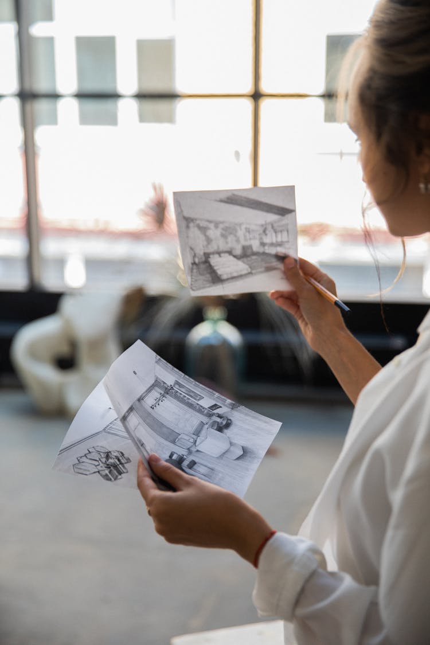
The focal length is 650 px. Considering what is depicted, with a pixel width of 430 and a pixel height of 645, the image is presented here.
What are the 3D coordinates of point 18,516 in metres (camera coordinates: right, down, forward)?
(-0.69, 0.68, 2.29)

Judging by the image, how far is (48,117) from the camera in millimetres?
3494

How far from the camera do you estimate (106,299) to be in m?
3.25

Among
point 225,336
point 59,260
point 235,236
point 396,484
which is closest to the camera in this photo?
point 396,484

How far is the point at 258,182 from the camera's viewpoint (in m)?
3.34

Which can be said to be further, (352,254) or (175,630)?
(352,254)

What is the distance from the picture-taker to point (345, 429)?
3023mm

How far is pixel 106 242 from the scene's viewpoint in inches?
142

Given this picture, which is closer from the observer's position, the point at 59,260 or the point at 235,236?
the point at 235,236

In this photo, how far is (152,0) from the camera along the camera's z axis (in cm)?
329

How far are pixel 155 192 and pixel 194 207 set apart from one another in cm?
210

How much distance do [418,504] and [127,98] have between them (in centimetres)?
316

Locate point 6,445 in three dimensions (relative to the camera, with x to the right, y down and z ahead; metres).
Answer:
(-0.91, 0.54, 2.86)

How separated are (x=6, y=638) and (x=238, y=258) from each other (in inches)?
48.9

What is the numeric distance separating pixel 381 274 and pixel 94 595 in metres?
2.04

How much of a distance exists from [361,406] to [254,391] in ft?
8.73

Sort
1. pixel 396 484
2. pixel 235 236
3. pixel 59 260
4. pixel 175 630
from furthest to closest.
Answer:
1. pixel 59 260
2. pixel 175 630
3. pixel 235 236
4. pixel 396 484

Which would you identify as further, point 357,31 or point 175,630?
point 357,31

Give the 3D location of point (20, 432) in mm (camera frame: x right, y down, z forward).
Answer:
(-889, 503, 2984)

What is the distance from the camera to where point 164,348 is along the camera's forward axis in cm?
344

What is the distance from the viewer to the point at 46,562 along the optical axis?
204 centimetres

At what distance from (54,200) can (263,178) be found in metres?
1.16

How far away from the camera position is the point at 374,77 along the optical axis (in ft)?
2.29
